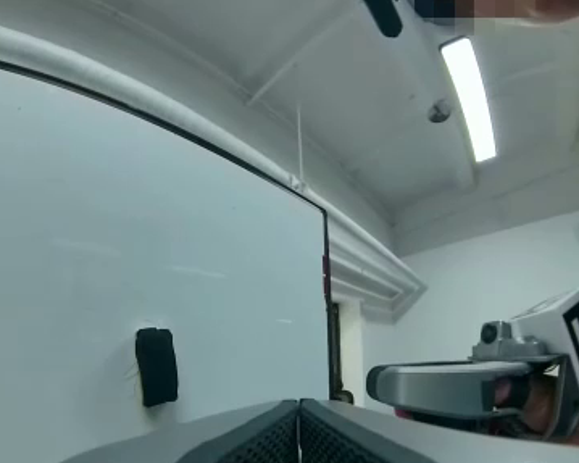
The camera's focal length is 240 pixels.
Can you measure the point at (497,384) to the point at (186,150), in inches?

24.6 inches.

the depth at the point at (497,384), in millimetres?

91 millimetres.

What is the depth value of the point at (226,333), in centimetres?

43.4 centimetres.

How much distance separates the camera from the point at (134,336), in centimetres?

32.3 centimetres.

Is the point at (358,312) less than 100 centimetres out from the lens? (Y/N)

N.

